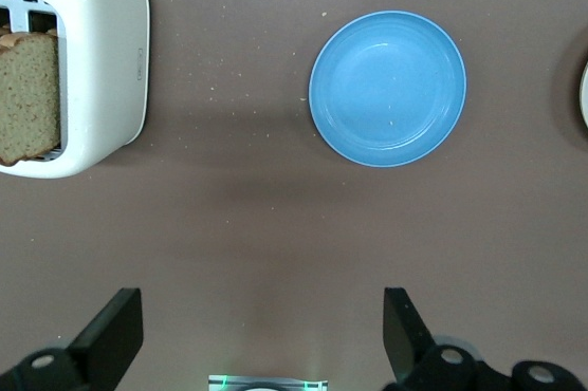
- Which side of the image, right or left, is farther from the bread slice near (10, 78)?
- right
- If a spotlight crossed the photo starting at the left edge, would it light the blue plate near (388, 76) before or after lighting the centre?
- after
